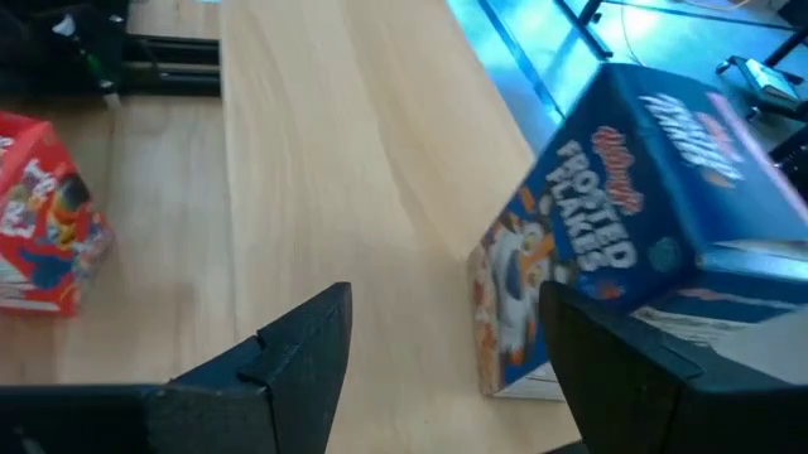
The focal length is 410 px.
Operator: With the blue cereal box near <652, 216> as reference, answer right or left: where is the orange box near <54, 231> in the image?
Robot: Left
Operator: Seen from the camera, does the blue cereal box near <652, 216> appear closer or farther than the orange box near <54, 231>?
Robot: Closer
